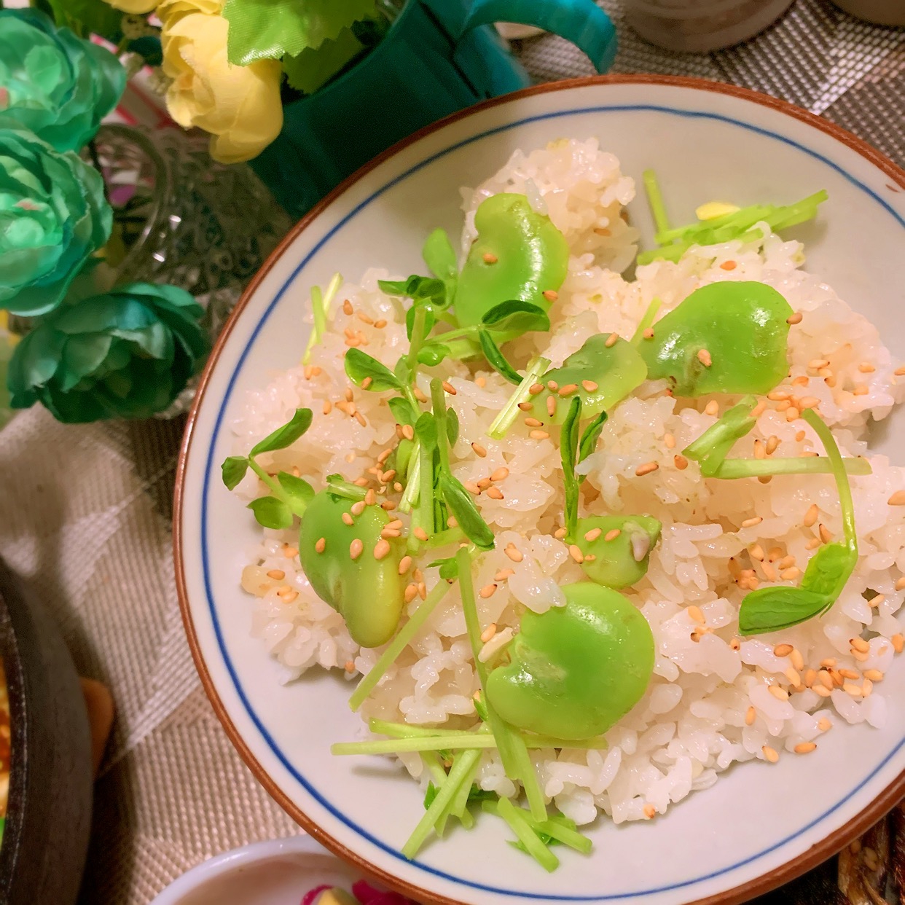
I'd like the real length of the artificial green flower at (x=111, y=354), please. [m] 0.037
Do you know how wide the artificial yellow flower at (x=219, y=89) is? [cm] 2.6
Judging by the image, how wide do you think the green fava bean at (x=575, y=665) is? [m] 0.021
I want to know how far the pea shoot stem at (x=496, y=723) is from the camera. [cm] 17.3
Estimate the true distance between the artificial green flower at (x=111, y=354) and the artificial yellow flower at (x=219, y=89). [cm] 5.5
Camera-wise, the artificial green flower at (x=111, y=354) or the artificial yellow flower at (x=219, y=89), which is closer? artificial yellow flower
